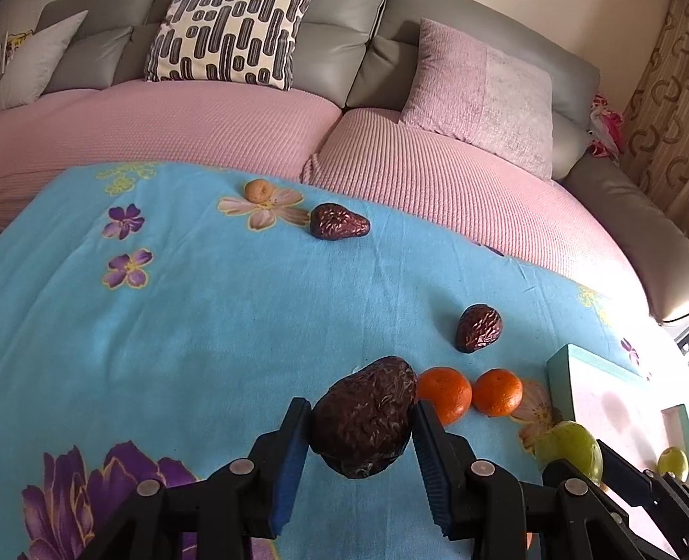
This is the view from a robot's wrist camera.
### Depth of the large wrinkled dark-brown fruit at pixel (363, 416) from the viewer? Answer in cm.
It's 9.8 cm away.

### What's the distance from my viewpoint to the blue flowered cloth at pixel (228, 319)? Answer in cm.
Approximately 20.0 cm.

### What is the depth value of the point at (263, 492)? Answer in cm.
It's about 6.5 cm away.

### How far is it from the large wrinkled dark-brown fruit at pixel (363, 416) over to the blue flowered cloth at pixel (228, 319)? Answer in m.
Estimated: 0.133 m.

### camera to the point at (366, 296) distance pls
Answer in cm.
Estimated at 24.6 cm.

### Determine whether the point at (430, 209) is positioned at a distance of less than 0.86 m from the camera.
Yes

